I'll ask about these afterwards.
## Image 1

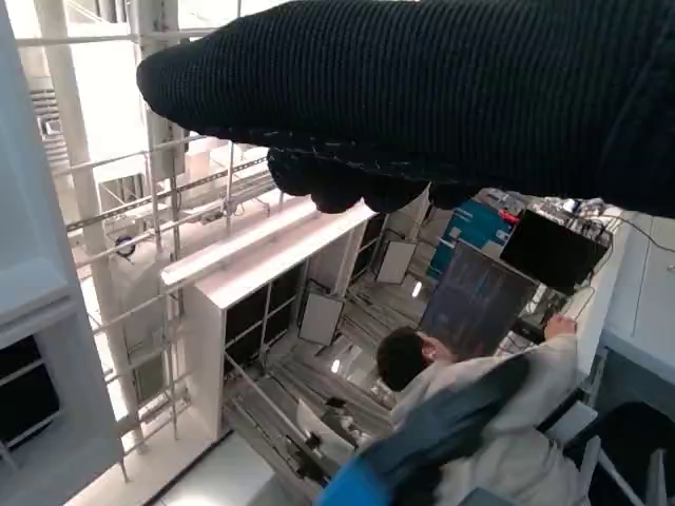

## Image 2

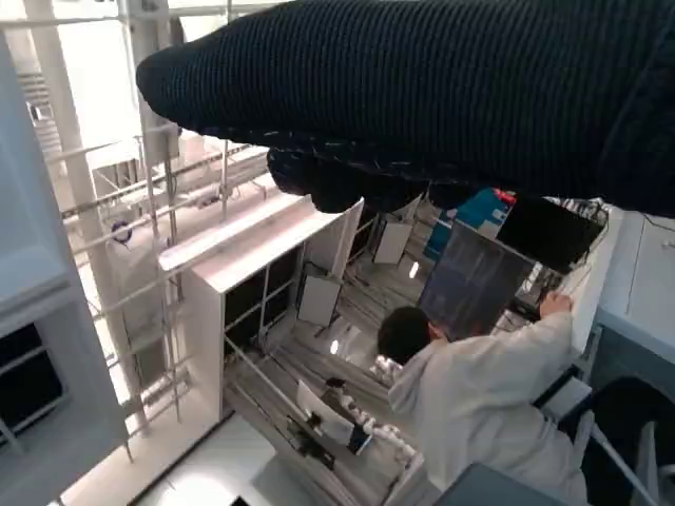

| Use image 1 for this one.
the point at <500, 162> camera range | 0.061 m |
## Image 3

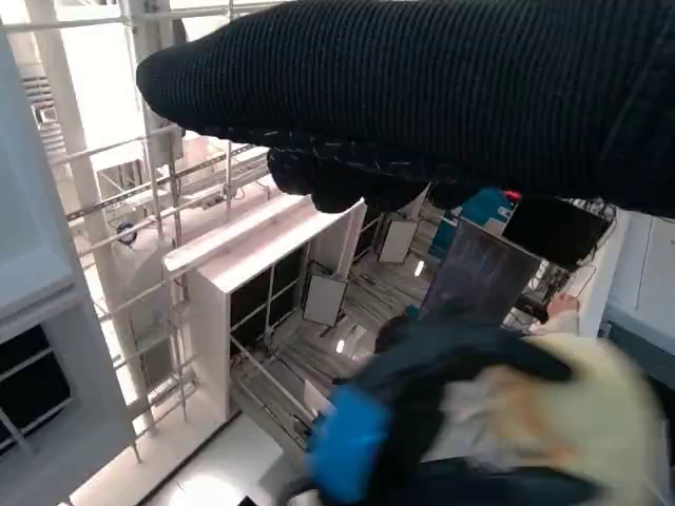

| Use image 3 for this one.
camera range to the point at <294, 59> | 0.070 m |
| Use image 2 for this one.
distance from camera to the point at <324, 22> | 0.066 m |
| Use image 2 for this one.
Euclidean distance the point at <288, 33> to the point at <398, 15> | 0.019 m |
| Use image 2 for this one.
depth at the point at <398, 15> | 0.062 m |
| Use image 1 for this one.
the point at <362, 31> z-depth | 0.062 m |
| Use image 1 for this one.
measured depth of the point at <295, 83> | 0.068 m |
